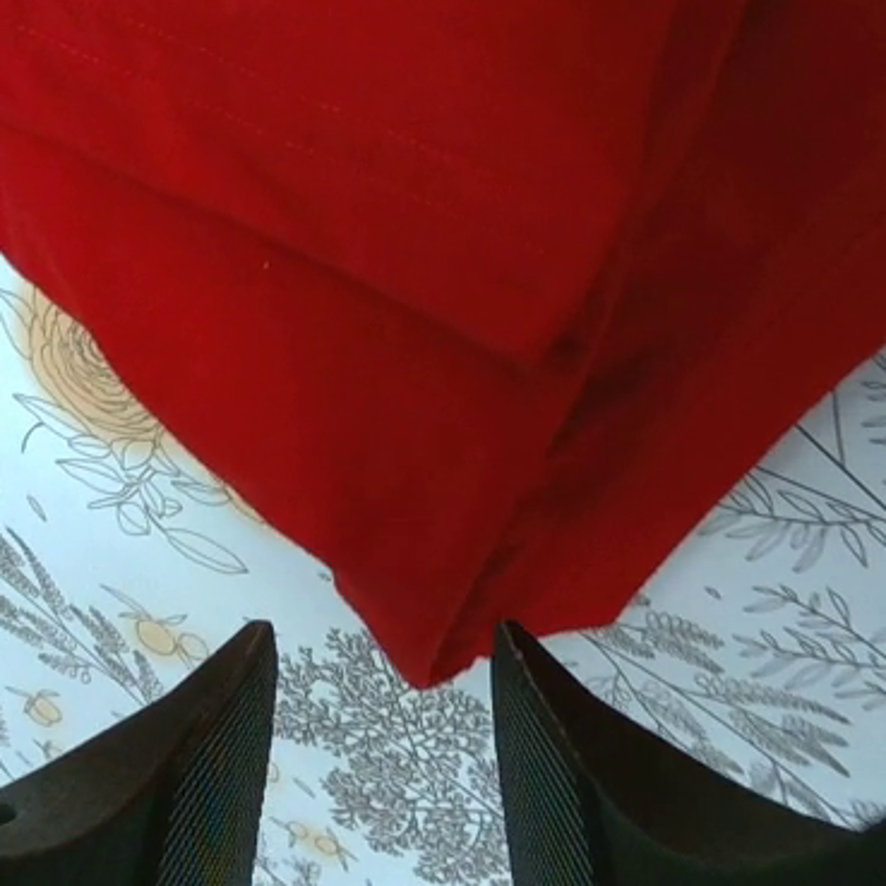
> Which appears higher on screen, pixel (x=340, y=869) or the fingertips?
The fingertips.
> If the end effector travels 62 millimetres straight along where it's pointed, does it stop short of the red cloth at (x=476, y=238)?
No.
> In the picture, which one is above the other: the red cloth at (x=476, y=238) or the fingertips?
The red cloth at (x=476, y=238).
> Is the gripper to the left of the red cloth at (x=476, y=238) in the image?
Yes.
